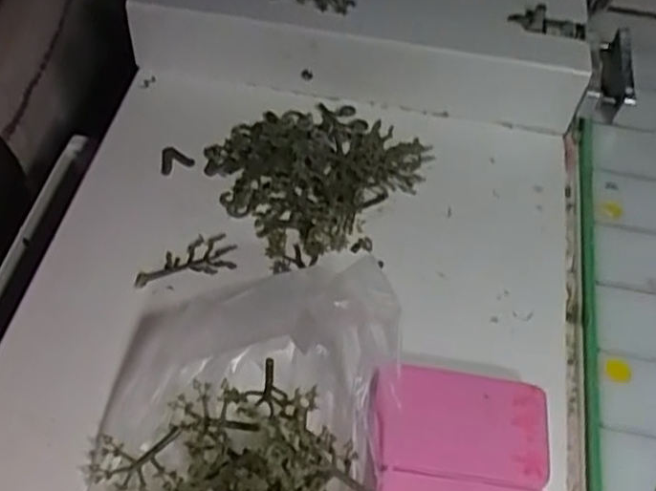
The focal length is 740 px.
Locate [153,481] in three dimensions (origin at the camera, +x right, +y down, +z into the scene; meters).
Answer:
(-0.068, 0.093, 0.284)

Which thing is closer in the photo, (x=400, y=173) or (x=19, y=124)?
(x=400, y=173)

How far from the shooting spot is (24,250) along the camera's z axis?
1.408 ft

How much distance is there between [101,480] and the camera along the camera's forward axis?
0.939ft

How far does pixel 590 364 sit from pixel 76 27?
0.513 meters

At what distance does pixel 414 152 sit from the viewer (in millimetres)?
408

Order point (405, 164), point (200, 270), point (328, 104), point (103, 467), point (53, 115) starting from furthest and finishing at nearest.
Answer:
point (53, 115) → point (328, 104) → point (405, 164) → point (200, 270) → point (103, 467)

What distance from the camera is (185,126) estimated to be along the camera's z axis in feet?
1.425

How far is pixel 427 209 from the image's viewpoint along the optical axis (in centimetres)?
39.7

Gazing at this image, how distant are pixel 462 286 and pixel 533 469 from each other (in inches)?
4.08

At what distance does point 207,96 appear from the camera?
17.48 inches

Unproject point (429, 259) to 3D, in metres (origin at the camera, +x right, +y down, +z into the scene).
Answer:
(0.051, 0.007, 0.373)

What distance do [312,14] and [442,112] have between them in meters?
0.094

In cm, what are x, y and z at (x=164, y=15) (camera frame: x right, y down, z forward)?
(-9.4, -13.1, 42.4)

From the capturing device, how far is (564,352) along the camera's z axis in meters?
0.348

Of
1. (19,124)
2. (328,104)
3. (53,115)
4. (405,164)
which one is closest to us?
(405,164)

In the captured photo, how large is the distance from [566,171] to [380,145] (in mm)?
103

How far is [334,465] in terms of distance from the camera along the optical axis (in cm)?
27.5

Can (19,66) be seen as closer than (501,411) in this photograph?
No

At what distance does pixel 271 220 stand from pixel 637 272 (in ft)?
0.599

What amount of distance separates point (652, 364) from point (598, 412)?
38 millimetres

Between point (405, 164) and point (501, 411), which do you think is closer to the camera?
point (501, 411)

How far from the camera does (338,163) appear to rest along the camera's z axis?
1.308 feet
